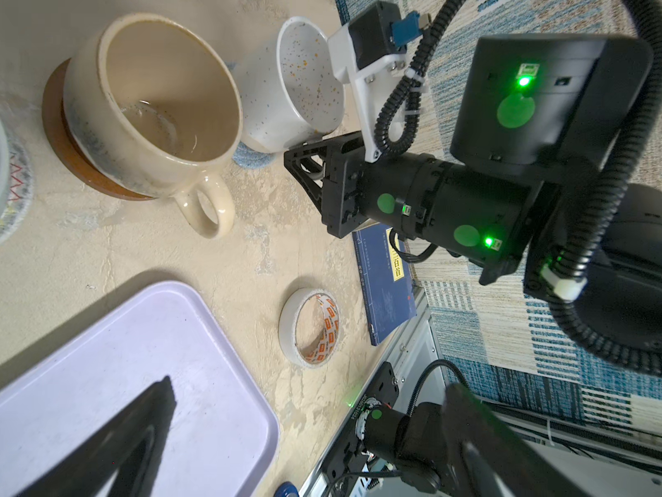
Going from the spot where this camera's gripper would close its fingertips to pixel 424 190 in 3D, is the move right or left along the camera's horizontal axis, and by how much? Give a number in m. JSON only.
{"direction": "right", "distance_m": 0.073}

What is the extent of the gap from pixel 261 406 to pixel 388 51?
1.062ft

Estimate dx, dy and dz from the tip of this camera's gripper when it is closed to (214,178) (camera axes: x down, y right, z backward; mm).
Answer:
(-93, -71, -88)

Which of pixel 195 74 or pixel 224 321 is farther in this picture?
pixel 224 321

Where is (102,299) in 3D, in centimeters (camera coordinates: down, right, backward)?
(3.6, -17.6, -19.9)

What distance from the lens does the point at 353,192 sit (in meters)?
0.22

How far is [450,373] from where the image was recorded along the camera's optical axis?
699mm

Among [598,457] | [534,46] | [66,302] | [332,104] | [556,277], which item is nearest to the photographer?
[534,46]

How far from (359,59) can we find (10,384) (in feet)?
0.97

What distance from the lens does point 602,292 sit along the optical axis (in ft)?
0.50

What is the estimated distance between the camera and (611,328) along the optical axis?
0.15 meters

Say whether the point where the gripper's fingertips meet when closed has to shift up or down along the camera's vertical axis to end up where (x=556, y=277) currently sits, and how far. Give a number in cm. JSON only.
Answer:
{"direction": "up", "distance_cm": 3.4}

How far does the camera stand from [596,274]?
15.0 cm

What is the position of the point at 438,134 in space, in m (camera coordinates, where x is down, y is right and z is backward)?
(-0.192, 0.190, -0.512)

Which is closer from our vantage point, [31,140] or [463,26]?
[31,140]

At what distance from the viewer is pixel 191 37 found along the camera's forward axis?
16.7cm

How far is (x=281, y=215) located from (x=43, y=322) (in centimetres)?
23.0

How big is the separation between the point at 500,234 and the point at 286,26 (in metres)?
0.21

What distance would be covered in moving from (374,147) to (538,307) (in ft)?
1.66

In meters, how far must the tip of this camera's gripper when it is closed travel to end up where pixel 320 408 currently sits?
0.32

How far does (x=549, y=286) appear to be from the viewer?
160 mm

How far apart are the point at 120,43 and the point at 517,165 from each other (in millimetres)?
230

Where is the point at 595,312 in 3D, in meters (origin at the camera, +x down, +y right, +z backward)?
(0.030, 0.134, -0.156)

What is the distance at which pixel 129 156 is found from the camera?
0.15 metres

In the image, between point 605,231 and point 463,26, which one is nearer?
point 605,231

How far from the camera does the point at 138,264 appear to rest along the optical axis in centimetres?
21.8

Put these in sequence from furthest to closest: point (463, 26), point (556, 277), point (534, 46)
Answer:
point (463, 26)
point (556, 277)
point (534, 46)
